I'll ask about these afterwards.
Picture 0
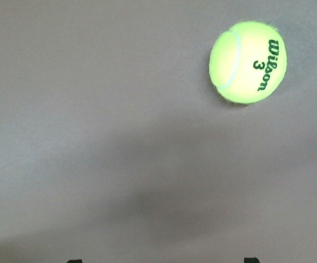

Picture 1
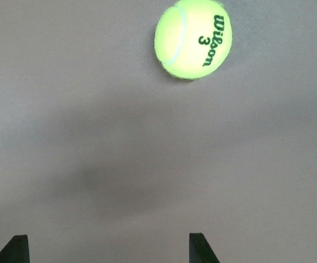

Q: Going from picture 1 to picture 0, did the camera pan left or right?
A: left
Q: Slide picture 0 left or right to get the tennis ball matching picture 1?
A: left
